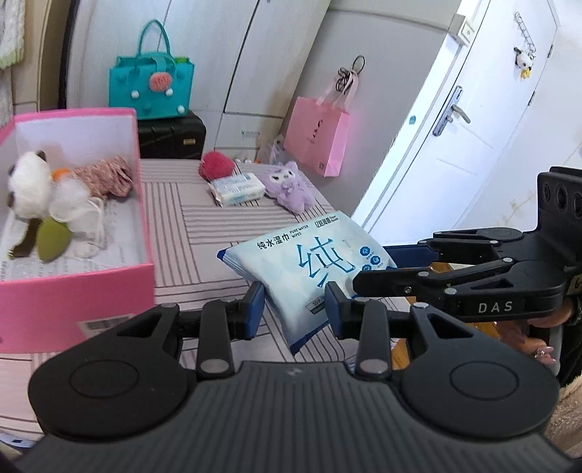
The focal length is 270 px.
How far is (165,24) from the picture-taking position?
2.331 feet

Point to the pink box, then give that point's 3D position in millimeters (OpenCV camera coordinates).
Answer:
(76,291), at (-136, 42, 127)

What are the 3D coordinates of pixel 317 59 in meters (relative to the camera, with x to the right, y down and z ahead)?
(0.117, -0.781, 1.115)

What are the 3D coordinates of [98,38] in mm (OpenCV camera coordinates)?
(-682, -654, 592)

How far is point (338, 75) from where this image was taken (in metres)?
0.95

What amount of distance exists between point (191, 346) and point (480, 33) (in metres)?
1.17

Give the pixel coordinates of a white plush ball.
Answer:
(29, 186)

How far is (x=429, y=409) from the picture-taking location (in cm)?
4.0

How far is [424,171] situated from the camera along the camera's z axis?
1004 mm

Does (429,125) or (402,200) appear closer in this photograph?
(429,125)

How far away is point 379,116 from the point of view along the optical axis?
0.87m

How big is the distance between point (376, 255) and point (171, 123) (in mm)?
896

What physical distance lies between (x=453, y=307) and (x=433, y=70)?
33.61 inches

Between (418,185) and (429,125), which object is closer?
(429,125)

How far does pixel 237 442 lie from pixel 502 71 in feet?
4.52

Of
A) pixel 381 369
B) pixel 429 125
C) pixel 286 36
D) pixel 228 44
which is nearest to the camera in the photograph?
pixel 381 369

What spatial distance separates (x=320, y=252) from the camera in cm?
19.8

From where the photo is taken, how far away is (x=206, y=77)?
37.88 inches

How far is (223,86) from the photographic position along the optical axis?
1.04m
